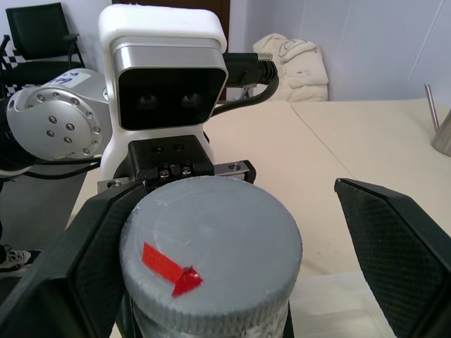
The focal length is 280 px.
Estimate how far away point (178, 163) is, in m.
0.131
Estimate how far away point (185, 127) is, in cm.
14.3
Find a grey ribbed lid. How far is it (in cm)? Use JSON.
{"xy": [221, 227], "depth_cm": 7.2}
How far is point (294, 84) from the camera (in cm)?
107.2
